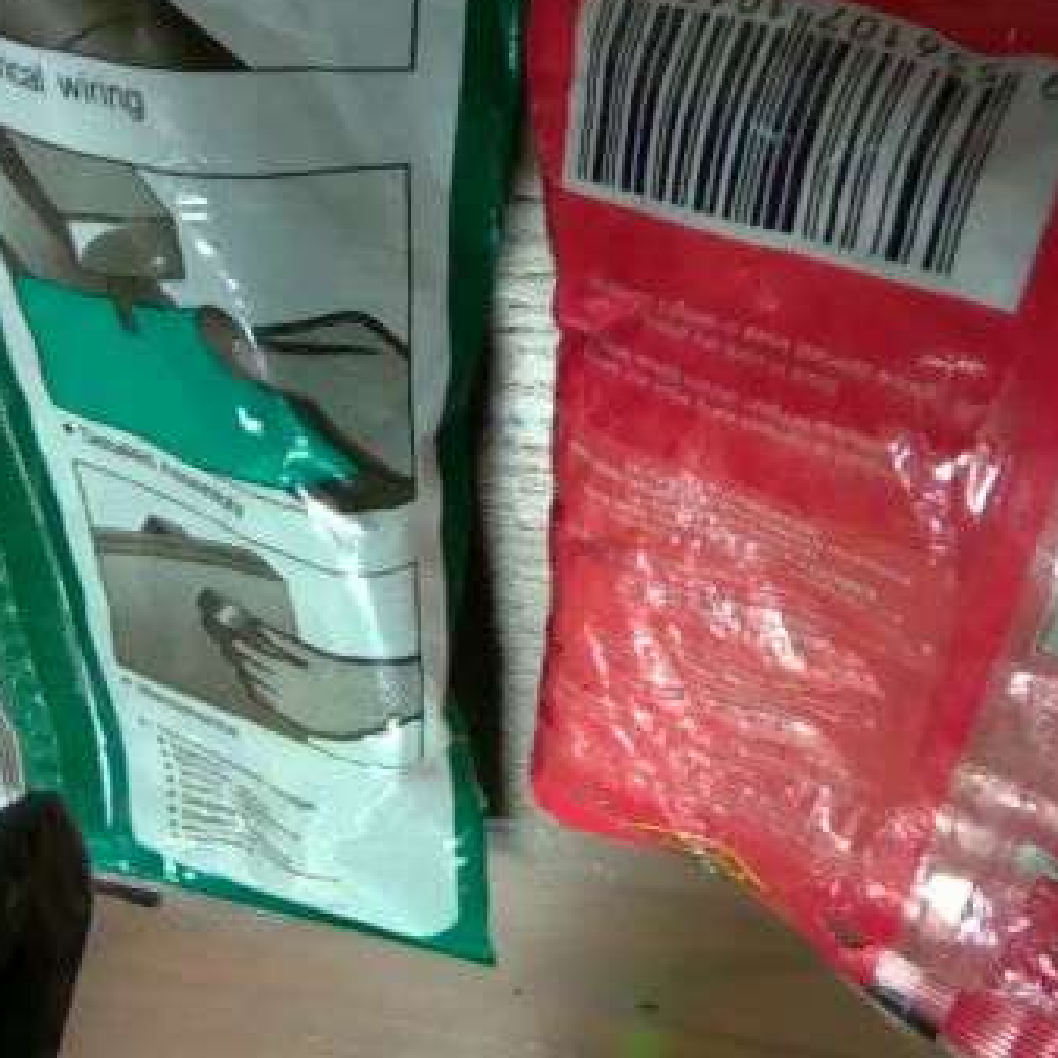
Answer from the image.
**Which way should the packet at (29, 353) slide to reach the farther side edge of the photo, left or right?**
right

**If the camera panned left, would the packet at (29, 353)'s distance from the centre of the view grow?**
no

